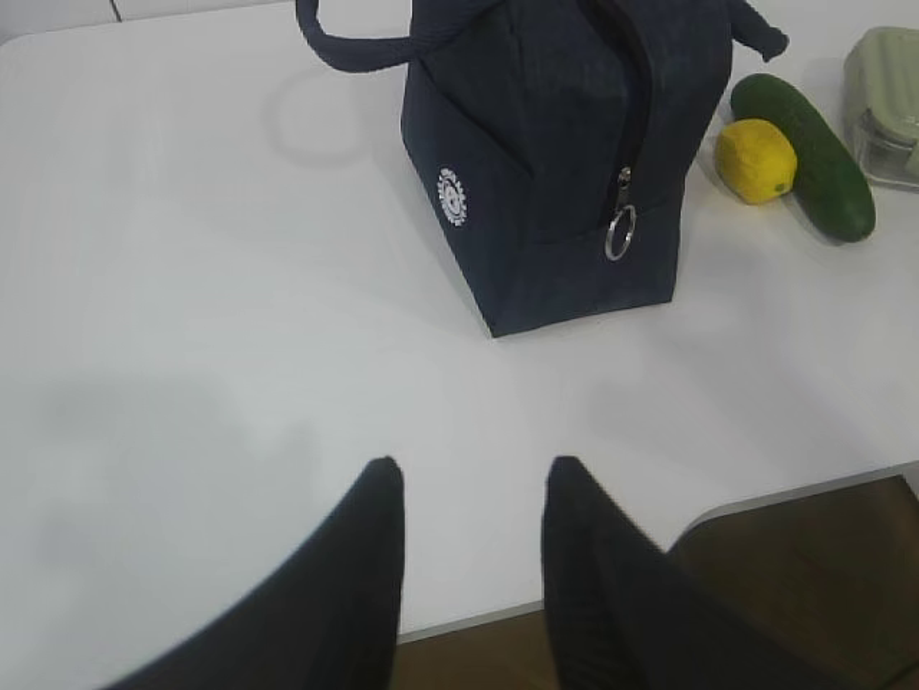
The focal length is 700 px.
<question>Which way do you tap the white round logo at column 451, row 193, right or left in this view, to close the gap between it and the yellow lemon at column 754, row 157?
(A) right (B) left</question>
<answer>A</answer>
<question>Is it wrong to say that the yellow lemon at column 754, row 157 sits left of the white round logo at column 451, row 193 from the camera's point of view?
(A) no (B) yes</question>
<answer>B</answer>
